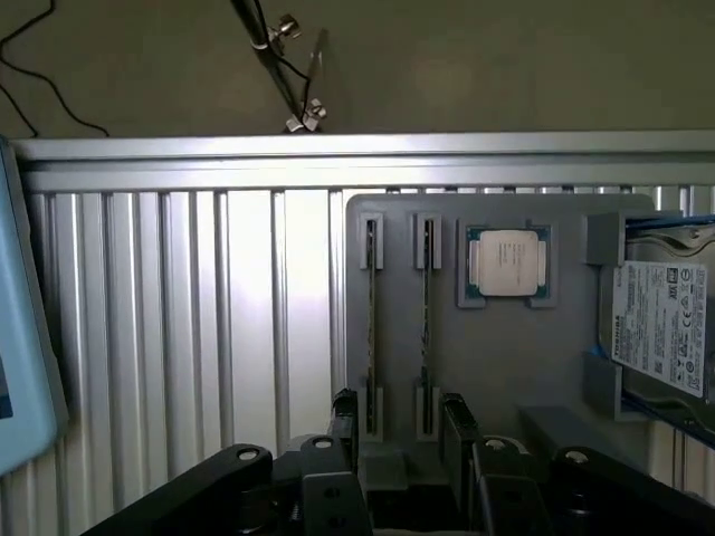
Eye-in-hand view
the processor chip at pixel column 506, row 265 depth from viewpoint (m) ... 0.279
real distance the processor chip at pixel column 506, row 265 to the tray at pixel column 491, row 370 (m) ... 0.072
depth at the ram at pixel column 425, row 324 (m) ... 0.289
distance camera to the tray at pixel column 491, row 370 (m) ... 0.295
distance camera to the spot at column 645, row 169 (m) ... 0.299
